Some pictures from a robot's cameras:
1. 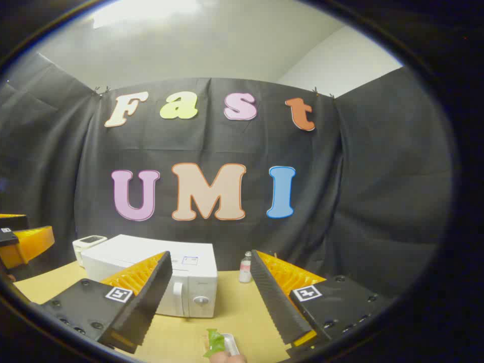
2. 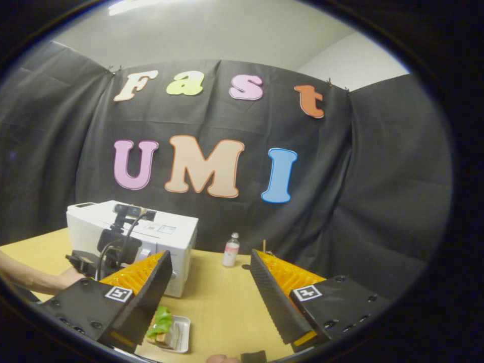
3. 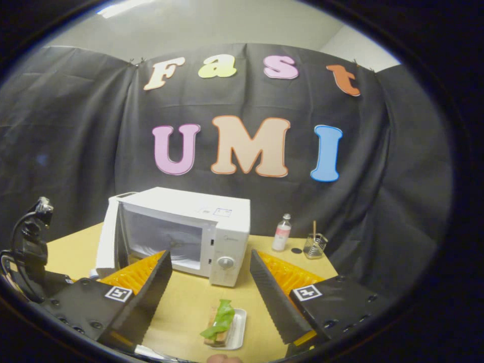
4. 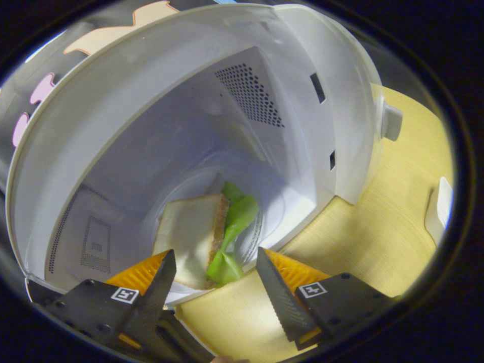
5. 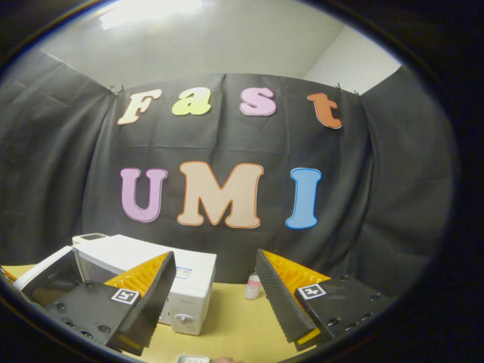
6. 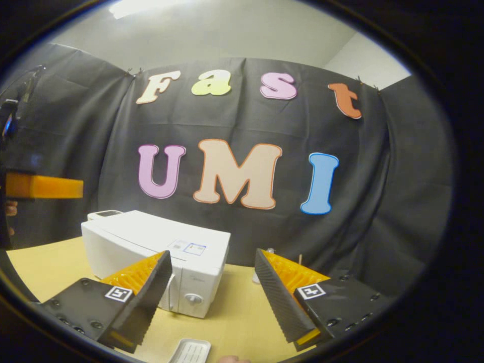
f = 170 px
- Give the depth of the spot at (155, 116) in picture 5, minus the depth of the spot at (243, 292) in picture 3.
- 11.7 in
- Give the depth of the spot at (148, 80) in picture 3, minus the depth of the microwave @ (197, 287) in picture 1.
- 13.7 in
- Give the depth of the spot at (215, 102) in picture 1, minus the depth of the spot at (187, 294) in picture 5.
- 21.2 in
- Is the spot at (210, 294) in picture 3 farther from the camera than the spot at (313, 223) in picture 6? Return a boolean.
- False
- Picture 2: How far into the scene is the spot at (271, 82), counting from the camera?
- 29.0 in
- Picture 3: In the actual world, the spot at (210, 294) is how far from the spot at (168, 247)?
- 10.0 in
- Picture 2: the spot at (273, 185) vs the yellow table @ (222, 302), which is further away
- The spot at (273, 185)
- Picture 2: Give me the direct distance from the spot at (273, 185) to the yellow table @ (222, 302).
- 24.5 in
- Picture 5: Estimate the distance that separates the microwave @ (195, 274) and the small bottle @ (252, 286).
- 12.2 in
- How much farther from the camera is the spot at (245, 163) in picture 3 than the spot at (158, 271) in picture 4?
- 25.5 in
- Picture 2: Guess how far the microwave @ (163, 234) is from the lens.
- 15.1 in
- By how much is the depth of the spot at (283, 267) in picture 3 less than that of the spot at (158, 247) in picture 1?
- 14.6 in
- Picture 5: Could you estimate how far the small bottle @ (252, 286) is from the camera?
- 19.8 in
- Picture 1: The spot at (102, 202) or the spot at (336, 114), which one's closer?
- The spot at (102, 202)
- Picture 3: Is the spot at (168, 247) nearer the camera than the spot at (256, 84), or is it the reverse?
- The spot at (168, 247)
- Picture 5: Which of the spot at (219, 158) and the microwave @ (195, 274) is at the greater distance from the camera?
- The spot at (219, 158)
